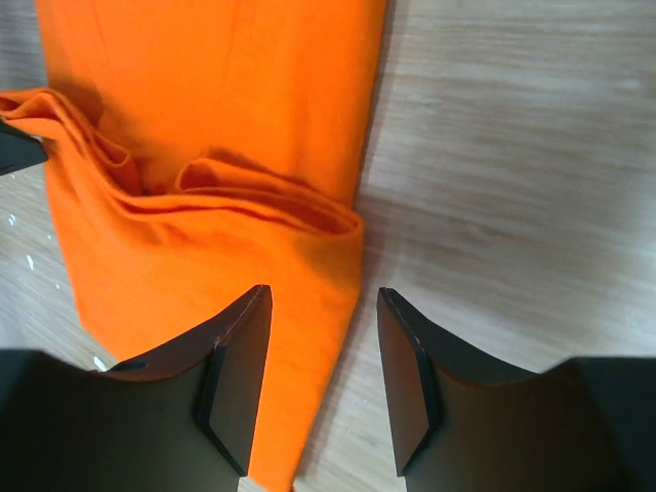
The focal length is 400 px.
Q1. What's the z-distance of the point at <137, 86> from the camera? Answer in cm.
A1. 19.4

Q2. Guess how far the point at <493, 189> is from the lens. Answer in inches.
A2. 5.1

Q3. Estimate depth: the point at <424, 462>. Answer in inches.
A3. 3.0

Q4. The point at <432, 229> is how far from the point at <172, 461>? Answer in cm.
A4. 11.0

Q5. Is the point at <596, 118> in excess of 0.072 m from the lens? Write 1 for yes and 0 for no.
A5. 1

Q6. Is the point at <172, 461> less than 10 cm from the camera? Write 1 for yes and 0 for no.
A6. 1

